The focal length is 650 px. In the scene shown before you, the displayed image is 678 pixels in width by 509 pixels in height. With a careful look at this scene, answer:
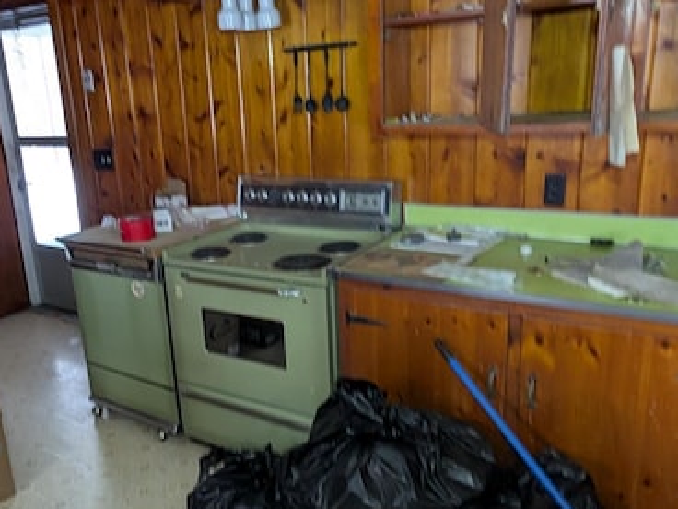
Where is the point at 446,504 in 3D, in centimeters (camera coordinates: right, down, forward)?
(27, 65, 172)

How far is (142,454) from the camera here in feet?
8.86

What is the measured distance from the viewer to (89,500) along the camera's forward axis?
239cm

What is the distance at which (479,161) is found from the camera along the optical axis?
2.51 meters

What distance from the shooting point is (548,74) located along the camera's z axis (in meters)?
2.39

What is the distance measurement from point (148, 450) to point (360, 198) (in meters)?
1.41

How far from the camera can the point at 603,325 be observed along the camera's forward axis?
6.08ft

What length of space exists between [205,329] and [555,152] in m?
1.44

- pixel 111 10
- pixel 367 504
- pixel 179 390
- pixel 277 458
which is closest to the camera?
pixel 367 504

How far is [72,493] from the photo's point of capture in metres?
2.43

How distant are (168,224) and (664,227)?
75.1 inches

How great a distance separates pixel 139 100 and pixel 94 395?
1.50m

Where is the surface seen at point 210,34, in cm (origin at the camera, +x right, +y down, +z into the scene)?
(-59, -100, 294)

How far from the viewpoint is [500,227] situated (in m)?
2.52

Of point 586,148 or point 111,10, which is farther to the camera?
point 111,10

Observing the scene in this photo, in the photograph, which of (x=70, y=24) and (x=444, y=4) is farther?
(x=70, y=24)

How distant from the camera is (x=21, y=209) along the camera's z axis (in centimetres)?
426

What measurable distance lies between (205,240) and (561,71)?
150cm

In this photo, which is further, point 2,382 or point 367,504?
point 2,382

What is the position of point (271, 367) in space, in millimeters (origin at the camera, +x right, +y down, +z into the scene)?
(-258, 429, 2442)

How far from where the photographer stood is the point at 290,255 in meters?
2.55

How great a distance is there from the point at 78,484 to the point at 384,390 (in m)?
1.31

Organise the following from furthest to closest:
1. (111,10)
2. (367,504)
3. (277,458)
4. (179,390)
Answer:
(111,10)
(179,390)
(277,458)
(367,504)
